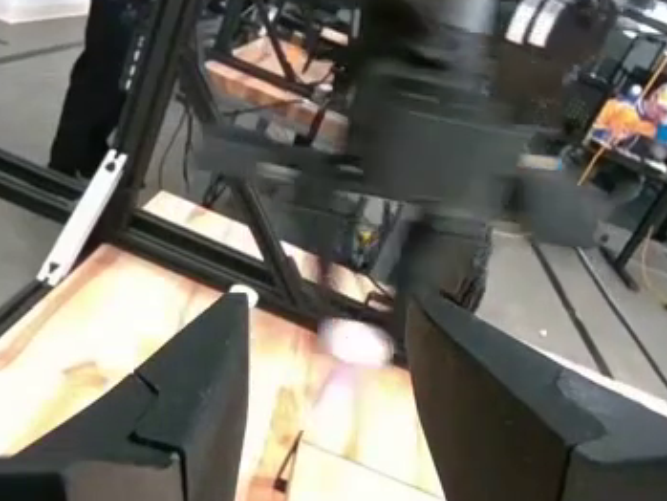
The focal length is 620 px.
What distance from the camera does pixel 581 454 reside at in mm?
63

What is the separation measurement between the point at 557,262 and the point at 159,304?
3.862 meters

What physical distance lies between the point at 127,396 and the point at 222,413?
0.012 m

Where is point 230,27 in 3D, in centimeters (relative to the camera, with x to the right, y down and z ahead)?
(-29.3, -62.9, 171.0)

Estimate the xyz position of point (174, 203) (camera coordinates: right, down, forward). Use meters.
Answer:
(-0.210, -0.062, 0.805)

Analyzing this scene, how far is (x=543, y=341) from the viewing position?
2.996m

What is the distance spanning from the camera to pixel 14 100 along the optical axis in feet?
9.544

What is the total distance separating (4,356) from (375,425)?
0.328 m

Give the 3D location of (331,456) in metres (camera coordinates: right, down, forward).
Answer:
(-0.003, 0.150, 0.465)

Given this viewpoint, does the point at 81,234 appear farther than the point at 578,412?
Yes

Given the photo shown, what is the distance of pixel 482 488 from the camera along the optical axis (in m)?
0.085

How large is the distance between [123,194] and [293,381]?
26.4cm

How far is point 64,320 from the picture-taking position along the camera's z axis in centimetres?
53.7

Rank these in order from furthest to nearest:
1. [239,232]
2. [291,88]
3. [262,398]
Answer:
[291,88]
[239,232]
[262,398]

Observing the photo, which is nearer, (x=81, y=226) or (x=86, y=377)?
(x=86, y=377)

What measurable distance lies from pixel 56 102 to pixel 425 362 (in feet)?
11.179

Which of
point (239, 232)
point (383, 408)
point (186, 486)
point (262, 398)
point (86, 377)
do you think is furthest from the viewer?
point (239, 232)

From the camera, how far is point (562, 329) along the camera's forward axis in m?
3.197

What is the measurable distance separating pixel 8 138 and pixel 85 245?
228.2cm

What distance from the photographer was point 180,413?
0.065 metres

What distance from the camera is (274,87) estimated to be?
1645 mm

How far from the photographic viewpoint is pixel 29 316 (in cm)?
52.0

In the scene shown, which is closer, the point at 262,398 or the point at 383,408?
the point at 262,398
